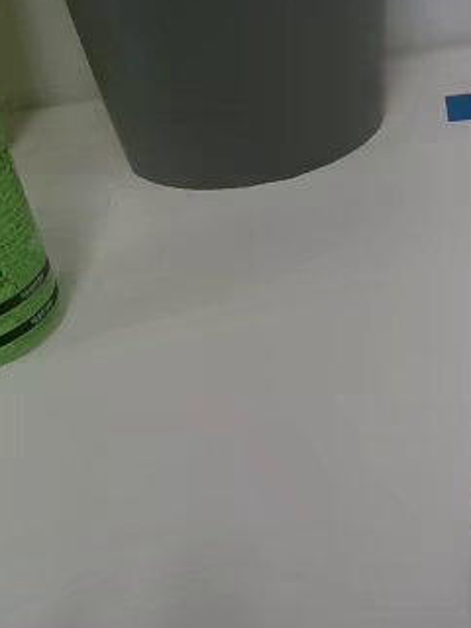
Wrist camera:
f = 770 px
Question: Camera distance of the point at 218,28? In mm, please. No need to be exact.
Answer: 351 mm.

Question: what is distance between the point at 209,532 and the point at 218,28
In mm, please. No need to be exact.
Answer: 233 mm.

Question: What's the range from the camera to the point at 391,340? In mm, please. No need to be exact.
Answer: 282 mm.

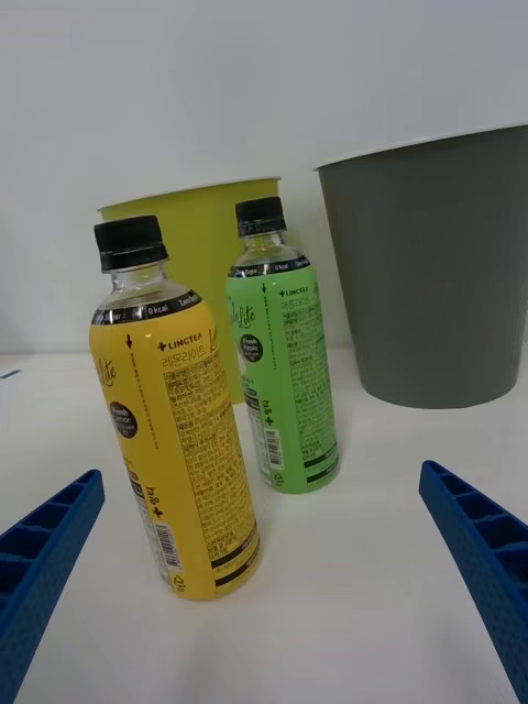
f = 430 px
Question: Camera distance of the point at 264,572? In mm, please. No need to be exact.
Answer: 255 mm.

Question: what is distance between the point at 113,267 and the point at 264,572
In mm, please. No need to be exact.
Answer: 192 mm.

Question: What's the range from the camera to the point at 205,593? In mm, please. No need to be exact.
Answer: 238 mm.

